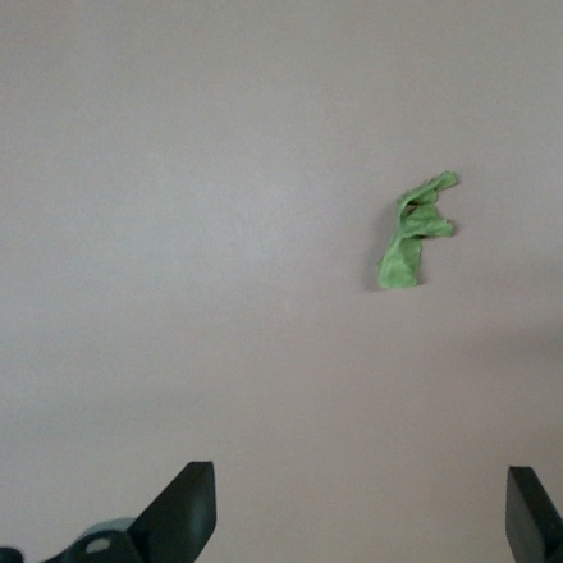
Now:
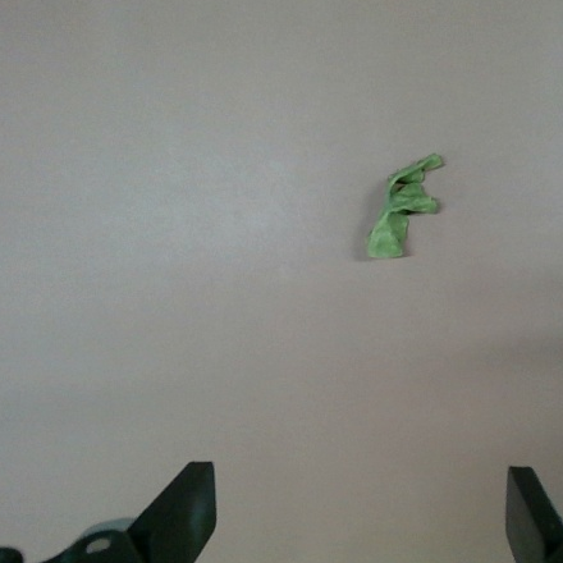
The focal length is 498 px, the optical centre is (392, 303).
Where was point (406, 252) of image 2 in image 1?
[420, 280]
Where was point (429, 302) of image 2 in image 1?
[448, 333]
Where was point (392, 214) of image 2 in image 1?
[404, 240]
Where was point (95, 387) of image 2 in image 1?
[90, 437]
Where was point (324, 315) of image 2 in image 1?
[334, 351]
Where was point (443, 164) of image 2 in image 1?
[458, 182]
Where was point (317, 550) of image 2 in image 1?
out of view
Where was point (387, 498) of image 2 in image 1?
[410, 546]
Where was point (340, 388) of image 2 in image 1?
[355, 429]
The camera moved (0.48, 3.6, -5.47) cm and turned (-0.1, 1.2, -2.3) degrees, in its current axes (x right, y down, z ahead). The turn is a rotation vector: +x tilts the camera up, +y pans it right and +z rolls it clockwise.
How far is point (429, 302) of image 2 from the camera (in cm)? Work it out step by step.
Match in image 1: (448, 333)
Lens distortion: small
Without the rotation = (448, 333) rotated by (0.1, -1.2, 2.3) degrees = (436, 334)
Shift in y = 334 - 302 = 32 px
Pixels from centre = 334 - 303 = 31 px
Depth = (focal length · move down - pixels from centre · move ahead) / shift = (498 · 3.6 - 31 · (-5.47)) / 32 = (1792.8 - (-169.57)) / 32 = 1962.37 / 32 = 61.3 cm
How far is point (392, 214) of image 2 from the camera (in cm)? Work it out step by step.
Match in image 1: (404, 240)
Lens distortion: small
Without the rotation = (404, 240) rotated by (0.1, -1.2, 2.3) degrees = (396, 239)
Shift in y = 239 - 214 = 25 px
Pixels from centre = 239 - 303 = -64 px
Depth = (focal length · move down - pixels from centre · move ahead) / shift = (498 · 3.6 - (-64) · (-5.47)) / 25 = (1792.8 - 350.08) / 25 = 1442.72 / 25 = 57.7 cm
